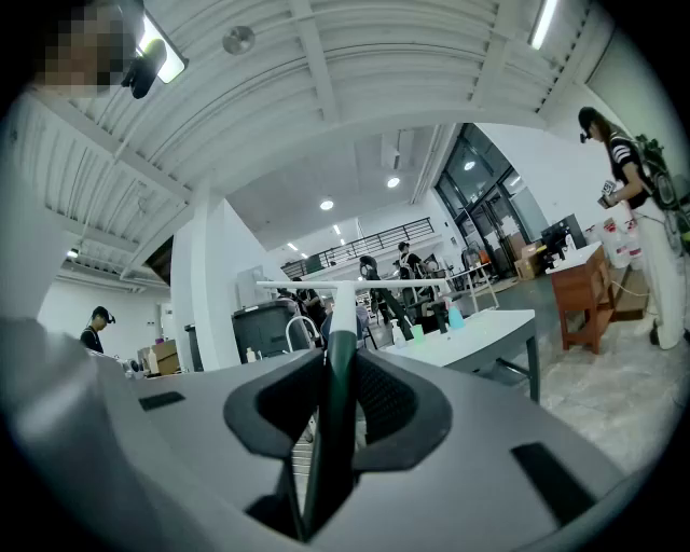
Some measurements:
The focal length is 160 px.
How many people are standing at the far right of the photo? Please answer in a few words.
Only one person
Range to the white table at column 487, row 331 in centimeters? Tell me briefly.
About 58 cm.
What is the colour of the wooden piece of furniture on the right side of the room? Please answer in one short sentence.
The wooden piece of furniture is reddish-brown.
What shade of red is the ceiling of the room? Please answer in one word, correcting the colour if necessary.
White
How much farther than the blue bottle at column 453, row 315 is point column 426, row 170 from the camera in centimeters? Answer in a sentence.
The gap is 408 cm.
